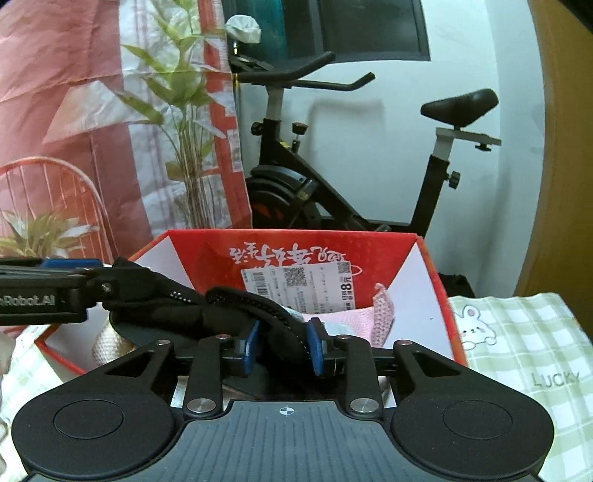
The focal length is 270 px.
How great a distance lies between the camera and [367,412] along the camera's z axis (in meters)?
0.05

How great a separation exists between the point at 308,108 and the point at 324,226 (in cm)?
54.8

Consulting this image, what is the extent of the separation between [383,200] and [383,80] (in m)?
0.51

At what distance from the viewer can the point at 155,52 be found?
1.733 ft

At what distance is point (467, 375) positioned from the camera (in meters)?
0.06

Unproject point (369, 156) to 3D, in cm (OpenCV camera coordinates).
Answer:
(35.5, -41.9, 104.5)

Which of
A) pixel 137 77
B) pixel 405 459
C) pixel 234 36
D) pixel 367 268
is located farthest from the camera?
pixel 234 36

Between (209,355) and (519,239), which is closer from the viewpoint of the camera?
(209,355)

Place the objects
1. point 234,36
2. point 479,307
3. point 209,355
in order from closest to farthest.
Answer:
1. point 209,355
2. point 479,307
3. point 234,36

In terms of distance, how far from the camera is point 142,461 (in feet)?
0.12

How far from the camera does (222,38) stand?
2.236ft

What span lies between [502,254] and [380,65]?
2.731 ft

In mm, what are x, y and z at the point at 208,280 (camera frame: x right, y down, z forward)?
(-98, 28, 354)

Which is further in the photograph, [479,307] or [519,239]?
[519,239]

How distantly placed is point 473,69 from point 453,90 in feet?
0.44

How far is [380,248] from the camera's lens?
27.6 cm

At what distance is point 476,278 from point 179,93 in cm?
131.3

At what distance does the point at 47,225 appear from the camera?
0.43m

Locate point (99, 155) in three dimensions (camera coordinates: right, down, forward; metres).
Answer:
(-0.426, -0.238, 0.507)

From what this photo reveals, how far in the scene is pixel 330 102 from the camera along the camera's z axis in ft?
3.38

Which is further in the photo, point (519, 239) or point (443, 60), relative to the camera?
point (443, 60)

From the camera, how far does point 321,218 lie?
39.72 inches

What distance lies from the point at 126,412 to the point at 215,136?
87.1 cm
